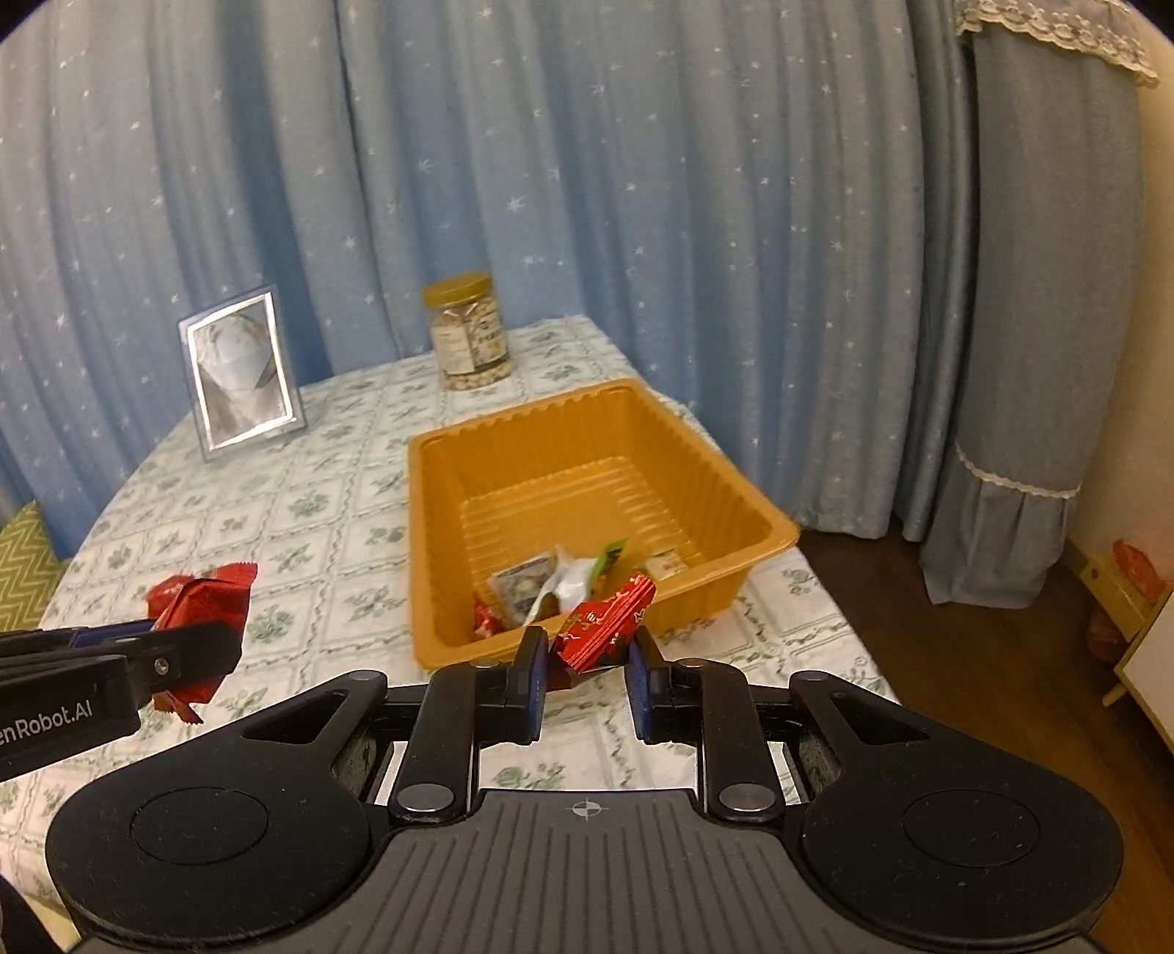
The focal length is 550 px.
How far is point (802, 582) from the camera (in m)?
0.346
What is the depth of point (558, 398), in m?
0.491
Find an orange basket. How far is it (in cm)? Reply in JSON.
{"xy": [585, 468], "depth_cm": 50.5}
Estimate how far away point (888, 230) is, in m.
0.954
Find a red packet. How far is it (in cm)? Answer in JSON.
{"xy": [601, 627], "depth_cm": 13.1}
